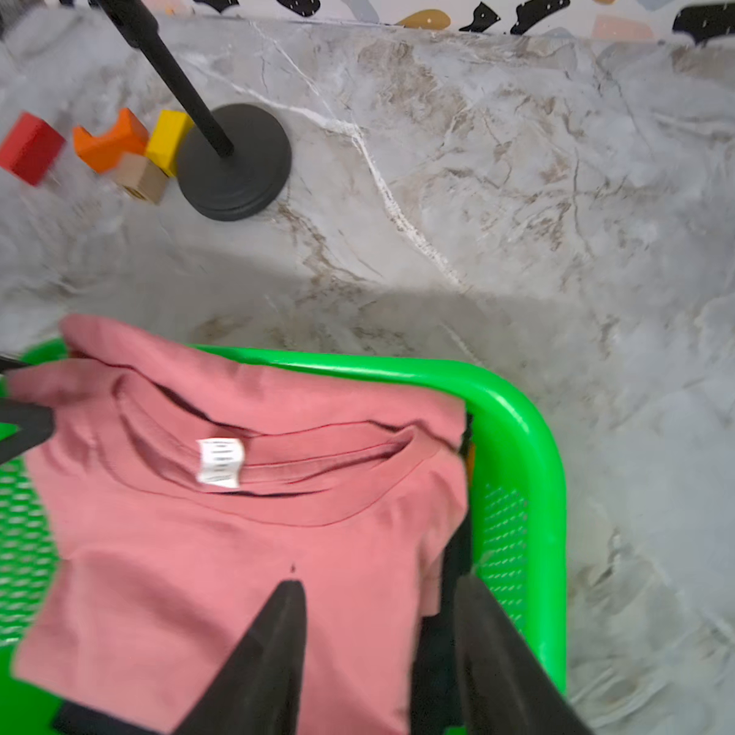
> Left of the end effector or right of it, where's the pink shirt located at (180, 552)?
left
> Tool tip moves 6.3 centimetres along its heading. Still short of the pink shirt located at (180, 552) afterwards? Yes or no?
yes
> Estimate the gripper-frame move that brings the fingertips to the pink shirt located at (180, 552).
left: 13.2 centimetres; down: 13.2 centimetres; forward: 12.3 centimetres
